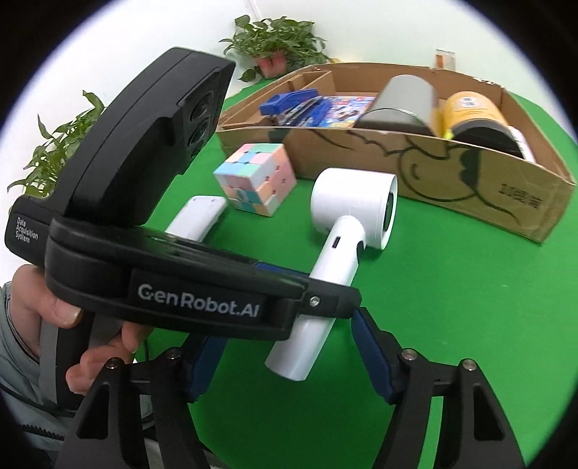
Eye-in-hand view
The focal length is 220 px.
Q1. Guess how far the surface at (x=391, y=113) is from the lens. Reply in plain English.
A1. 0.135 meters.

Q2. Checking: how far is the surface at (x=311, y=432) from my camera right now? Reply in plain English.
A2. 0.103 meters, roughly.

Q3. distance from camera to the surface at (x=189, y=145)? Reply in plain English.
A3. Depth: 0.089 meters.

